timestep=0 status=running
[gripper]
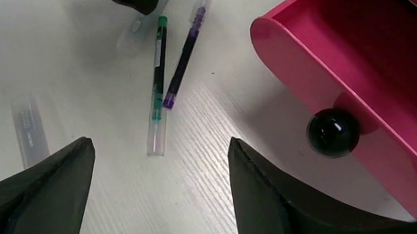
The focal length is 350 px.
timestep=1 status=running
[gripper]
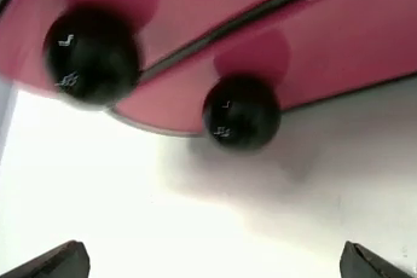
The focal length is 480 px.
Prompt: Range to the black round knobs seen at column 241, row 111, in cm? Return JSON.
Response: {"answer_cm": 17.3}

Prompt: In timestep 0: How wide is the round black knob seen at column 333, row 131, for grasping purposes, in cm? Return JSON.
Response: {"answer_cm": 2.9}

